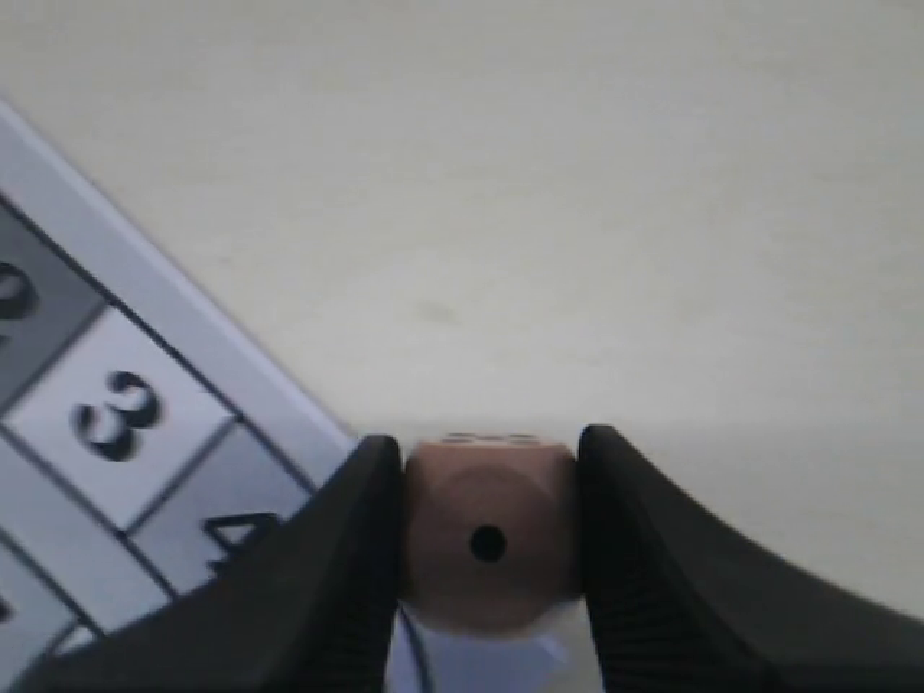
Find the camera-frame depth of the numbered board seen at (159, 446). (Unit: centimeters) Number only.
19.3
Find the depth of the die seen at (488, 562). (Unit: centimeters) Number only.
10.3
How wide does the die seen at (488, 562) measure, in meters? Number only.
0.020
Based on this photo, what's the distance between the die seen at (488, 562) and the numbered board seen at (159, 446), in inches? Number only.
4.9
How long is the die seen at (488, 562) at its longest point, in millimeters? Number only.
29
